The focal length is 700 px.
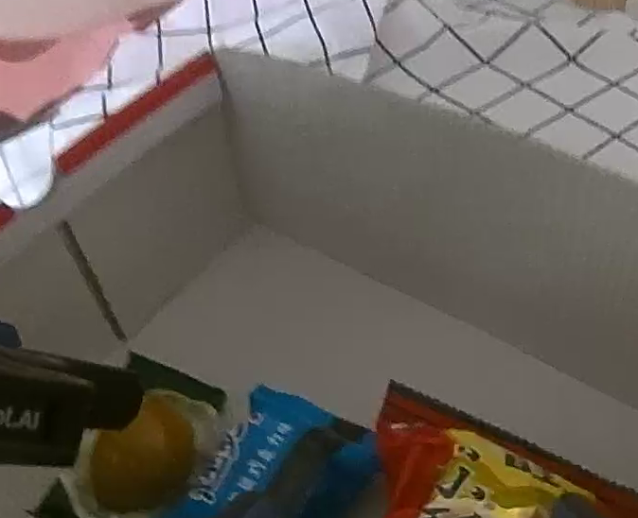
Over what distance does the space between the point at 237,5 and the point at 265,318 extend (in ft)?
0.981

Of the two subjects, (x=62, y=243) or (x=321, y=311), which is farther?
(x=321, y=311)

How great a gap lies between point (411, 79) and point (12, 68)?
332 mm

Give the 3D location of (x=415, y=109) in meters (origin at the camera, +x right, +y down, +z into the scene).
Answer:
(0.035, -0.057, 0.262)

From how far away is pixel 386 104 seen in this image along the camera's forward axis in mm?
271

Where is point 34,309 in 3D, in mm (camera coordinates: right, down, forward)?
(-124, 19, 290)

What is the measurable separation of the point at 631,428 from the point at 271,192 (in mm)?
203

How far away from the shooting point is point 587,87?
431 mm

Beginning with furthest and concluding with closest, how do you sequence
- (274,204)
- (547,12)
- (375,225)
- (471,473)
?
(547,12) > (274,204) > (375,225) > (471,473)

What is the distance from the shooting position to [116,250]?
31.5cm

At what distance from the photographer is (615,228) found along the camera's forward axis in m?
0.224

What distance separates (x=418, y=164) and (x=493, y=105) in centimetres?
18.2

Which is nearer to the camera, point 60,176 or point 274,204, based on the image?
point 60,176

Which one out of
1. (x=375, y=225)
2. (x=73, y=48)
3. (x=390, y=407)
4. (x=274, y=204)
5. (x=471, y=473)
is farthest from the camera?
(x=73, y=48)

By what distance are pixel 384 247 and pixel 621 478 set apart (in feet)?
0.476

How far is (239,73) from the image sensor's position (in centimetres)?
31.6

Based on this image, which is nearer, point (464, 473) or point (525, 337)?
point (464, 473)

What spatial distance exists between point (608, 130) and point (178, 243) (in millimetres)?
258

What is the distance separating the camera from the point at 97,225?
11.79 inches

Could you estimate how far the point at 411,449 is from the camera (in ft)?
0.720

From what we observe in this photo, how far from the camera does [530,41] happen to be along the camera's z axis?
0.467 meters

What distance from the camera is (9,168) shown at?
42.7cm

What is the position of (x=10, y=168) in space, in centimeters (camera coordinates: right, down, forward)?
(-20.1, -6.2, 42.7)
